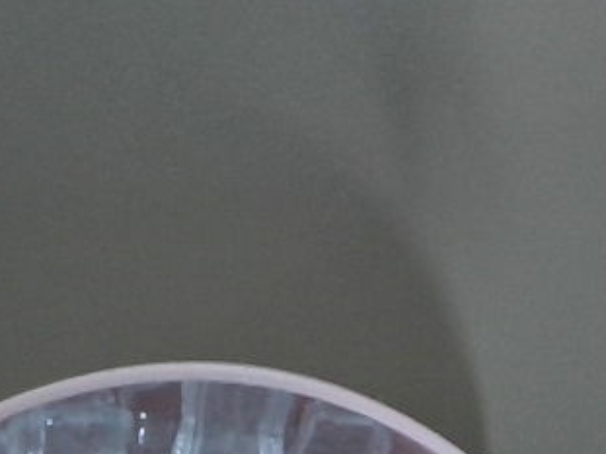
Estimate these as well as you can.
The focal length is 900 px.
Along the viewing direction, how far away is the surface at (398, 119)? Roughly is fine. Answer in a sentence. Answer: From where the picture was taken, the surface at (398, 119) is about 0.29 metres away.
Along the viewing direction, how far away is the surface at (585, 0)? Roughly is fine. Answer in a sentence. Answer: From where the picture was taken, the surface at (585, 0) is about 0.29 metres away.
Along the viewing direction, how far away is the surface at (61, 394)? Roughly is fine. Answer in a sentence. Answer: From where the picture was taken, the surface at (61, 394) is about 0.20 metres away.
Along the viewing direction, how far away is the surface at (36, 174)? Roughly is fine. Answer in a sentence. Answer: From where the picture was taken, the surface at (36, 174) is about 0.29 metres away.
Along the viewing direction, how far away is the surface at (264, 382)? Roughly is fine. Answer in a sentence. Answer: From where the picture was taken, the surface at (264, 382) is about 0.20 metres away.
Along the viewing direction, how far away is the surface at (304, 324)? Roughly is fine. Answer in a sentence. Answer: From where the picture was taken, the surface at (304, 324) is about 0.29 metres away.
